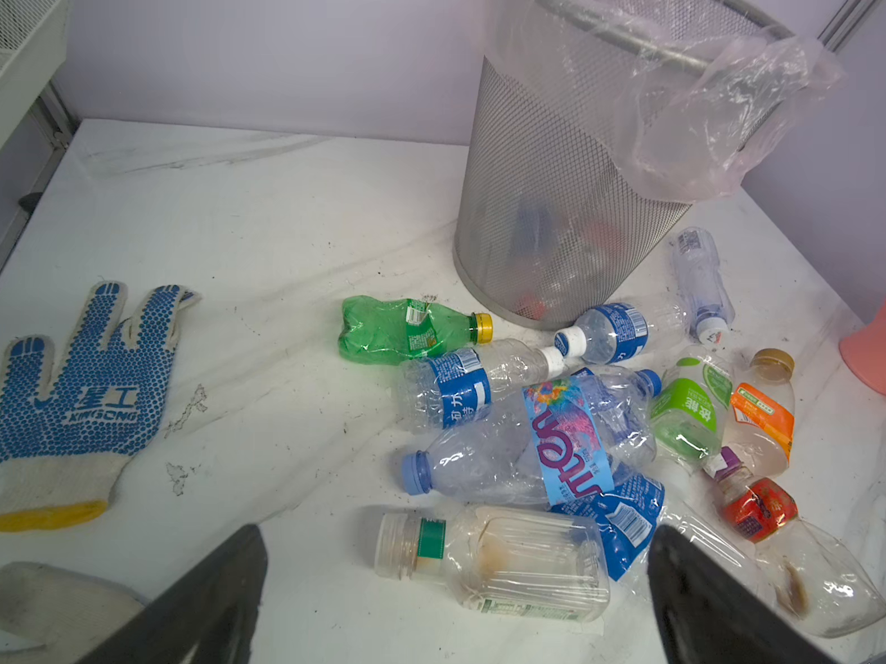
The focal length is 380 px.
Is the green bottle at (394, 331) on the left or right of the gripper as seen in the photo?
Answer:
Left.
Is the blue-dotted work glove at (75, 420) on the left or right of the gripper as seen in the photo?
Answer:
Left.
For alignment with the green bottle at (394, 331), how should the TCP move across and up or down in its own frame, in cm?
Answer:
The alignment correction needed for the green bottle at (394, 331) in the gripper frame is 6.2 centimetres to the left and 8.0 centimetres down.
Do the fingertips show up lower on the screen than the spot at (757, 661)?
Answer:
No.
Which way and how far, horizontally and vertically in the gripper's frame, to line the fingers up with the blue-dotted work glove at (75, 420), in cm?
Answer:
Shift 30.5 centimetres to the left and 10.7 centimetres down.
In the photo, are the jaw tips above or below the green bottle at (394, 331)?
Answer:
In the photo, the jaw tips are below the green bottle at (394, 331).
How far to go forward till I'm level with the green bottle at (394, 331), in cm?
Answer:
About 27.5 centimetres, forward only.
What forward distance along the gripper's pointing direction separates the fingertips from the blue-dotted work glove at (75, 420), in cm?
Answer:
Still 18.3 centimetres.
